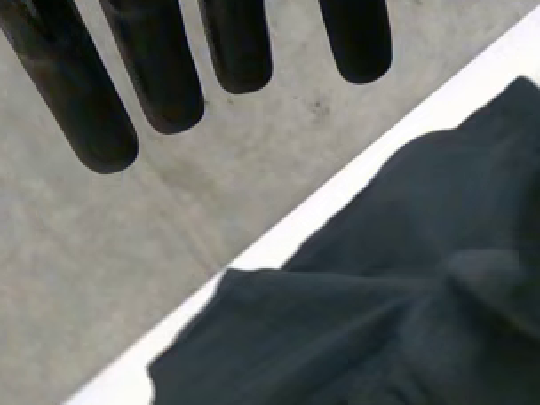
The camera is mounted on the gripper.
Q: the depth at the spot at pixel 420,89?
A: 34.9 inches
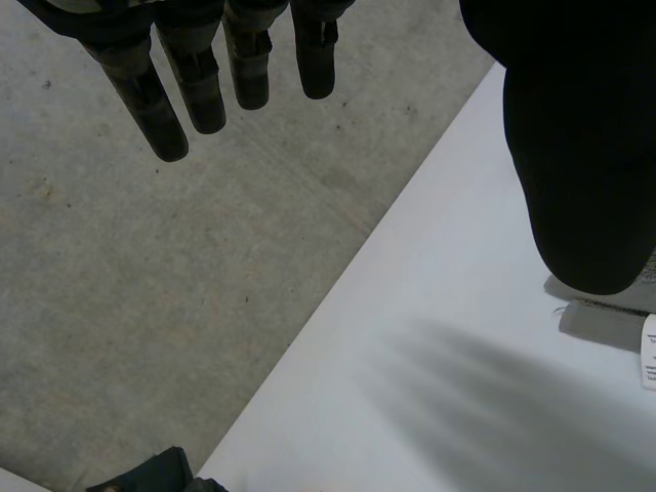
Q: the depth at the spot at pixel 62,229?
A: 21.3 inches
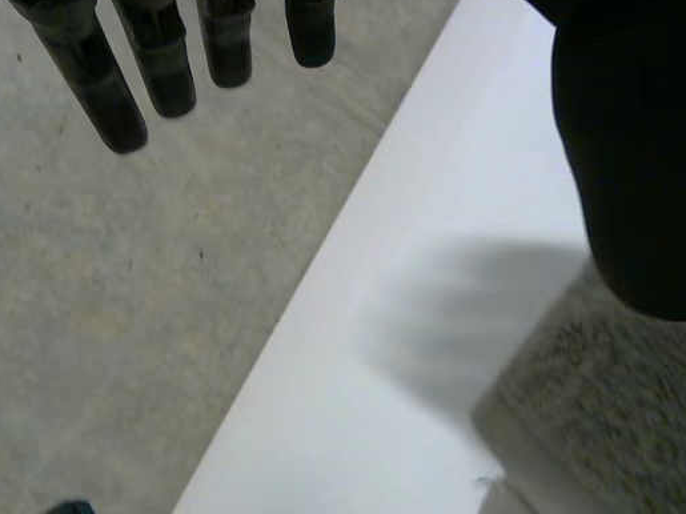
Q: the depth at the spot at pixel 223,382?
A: 20.4 inches
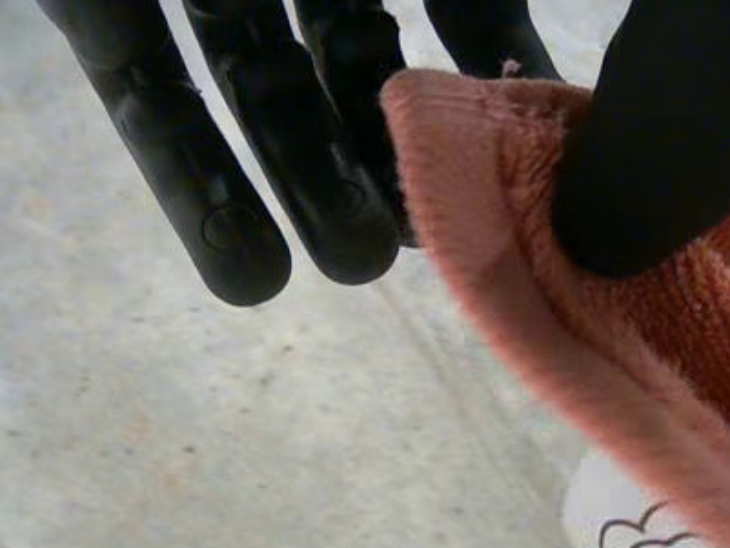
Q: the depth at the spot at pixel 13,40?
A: 40.1 inches
